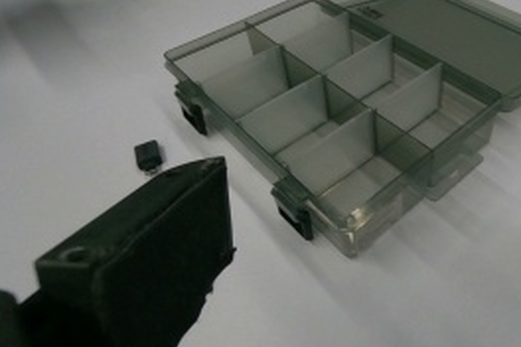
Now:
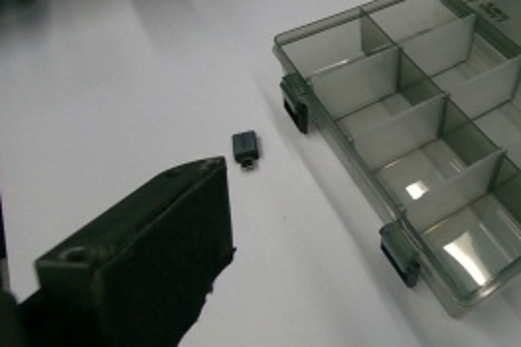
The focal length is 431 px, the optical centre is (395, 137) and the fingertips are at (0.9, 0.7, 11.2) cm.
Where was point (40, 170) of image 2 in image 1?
out of view
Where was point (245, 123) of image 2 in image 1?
[146, 136]
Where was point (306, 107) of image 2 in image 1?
[200, 108]
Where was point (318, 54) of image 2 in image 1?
[210, 64]
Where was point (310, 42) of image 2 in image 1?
[201, 55]
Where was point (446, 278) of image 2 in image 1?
[327, 212]
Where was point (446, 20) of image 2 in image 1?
[327, 24]
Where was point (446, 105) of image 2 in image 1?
[326, 85]
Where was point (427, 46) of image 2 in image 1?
[307, 43]
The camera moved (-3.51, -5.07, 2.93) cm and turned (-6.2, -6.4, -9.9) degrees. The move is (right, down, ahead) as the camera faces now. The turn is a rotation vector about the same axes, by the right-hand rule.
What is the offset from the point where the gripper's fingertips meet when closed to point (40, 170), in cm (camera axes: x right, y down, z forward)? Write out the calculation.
Match in image 1: out of view, so can't triangulate
Depth by eye ≈ 25.9 cm
Right of the camera ≈ -21.6 cm
Down from the camera ≈ 2.0 cm
From the fingertips = (right, down, depth) - fingertips = (-21.6, 2.0, 25.9) - (0.9, 0.7, 11.2) = (-22.5, 1.3, 14.7) cm
Would the fingertips close on that exact spot? no
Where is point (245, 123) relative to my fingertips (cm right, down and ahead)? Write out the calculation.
Match in image 1: (146, 136)
Lens distortion: small
With the camera's turn undone = (146, 136) rotated by (6.2, 6.4, 9.9) degrees = (212, 54)
Disparity in y = 54 - 123 = -69 px
Pixels from centre = 54 - 137 = -83 px
Depth = (focal length × move down - pixels from centre × move ahead) / disparity = (431 × (-5.07) - (-83) × 2.93) / (-69) = (-2185.17 - (-243.19)) / (-69) = -1941.98 / (-69) = 28.1 cm
Right of the camera = (x - centre x) × depth / focal length = (245 - 395) × 28.1 / 431 = -9.8 cm
Down from the camera = (y - centre y) × depth / focal length = (123 - 137) × 28.1 / 431 = -0.9 cm
From the fingertips = (right, down, depth) - fingertips = (-9.8, -0.9, 28.1) - (0.9, 0.7, 11.2) = (-10.7, -1.6, 16.9) cm
Would the fingertips close on that exact spot? no
